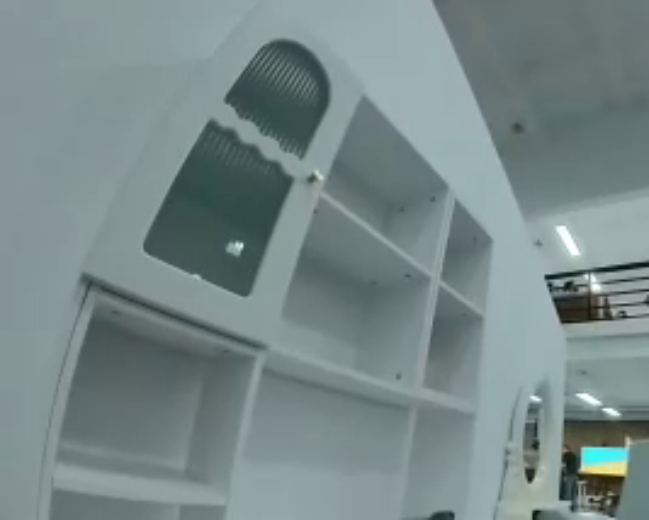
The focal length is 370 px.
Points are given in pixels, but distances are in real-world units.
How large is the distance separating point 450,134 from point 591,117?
4357mm

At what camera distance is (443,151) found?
1.541 m

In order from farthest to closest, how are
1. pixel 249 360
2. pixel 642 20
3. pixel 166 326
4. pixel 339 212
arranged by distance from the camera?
pixel 642 20
pixel 339 212
pixel 249 360
pixel 166 326

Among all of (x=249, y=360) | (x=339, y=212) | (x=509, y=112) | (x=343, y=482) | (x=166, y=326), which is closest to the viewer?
(x=166, y=326)

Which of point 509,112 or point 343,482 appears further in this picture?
point 509,112

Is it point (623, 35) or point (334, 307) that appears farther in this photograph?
point (623, 35)

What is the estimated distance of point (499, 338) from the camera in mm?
1614

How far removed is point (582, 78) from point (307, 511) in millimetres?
5443

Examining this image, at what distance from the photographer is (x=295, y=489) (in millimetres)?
836

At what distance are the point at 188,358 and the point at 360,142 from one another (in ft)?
2.193

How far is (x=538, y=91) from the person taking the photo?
4.355 meters

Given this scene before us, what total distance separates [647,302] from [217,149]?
4829 mm

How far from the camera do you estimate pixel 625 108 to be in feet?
12.565

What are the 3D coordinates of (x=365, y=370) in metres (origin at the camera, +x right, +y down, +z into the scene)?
(0.099, 0.293, 0.971)

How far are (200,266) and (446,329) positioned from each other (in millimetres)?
830

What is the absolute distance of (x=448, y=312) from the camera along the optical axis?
1104mm

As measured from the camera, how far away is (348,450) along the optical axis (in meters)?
0.954

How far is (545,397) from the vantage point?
6.171 feet

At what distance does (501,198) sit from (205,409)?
70.72 inches

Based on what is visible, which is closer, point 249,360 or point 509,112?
point 249,360

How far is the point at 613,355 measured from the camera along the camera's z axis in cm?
317.4

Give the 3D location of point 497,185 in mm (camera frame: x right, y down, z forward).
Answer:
(903, -439, 1876)

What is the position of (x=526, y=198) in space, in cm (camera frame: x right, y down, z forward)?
(288.4, -103.9, 494.8)
